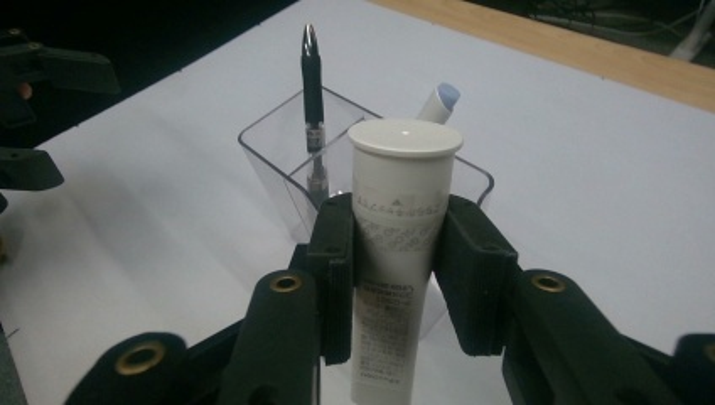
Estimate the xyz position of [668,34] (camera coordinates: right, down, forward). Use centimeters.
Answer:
(128.6, -69.4, 150.8)

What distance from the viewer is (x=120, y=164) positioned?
0.358 metres

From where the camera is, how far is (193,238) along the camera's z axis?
0.963 feet

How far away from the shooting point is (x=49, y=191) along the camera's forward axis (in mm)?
346

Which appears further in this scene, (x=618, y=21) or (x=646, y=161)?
(x=618, y=21)

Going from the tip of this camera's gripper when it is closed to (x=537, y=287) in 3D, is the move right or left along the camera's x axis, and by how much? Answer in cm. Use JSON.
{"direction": "right", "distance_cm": 2.3}

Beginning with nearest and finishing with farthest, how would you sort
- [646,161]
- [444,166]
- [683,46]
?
1. [444,166]
2. [646,161]
3. [683,46]

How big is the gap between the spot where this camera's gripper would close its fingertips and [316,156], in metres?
0.094

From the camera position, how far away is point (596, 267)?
239mm

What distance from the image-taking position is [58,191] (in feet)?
1.130

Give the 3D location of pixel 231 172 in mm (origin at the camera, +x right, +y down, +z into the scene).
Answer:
(-115, -27, 334)

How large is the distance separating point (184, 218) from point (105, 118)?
0.201 metres

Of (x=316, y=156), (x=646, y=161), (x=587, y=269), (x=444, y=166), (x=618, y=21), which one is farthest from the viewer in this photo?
(x=618, y=21)

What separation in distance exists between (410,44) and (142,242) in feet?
1.135

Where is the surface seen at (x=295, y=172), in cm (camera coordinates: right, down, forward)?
(-3.2, -1.5, 19.0)

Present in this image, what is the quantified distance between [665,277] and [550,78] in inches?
8.38

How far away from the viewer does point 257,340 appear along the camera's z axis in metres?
0.048

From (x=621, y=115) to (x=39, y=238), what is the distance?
0.513 m

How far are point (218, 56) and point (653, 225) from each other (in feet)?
1.575

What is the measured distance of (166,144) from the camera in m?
0.369

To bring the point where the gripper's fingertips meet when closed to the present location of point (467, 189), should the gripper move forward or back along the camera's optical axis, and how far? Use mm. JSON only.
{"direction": "forward", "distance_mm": 65}

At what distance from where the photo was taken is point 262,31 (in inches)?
19.31

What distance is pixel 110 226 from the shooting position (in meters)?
0.311

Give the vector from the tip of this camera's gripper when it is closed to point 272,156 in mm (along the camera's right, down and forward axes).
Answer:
(-61, -35, 112)

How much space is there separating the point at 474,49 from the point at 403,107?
4.76 inches

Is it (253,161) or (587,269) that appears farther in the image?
(587,269)

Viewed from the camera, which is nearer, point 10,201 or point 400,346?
point 400,346
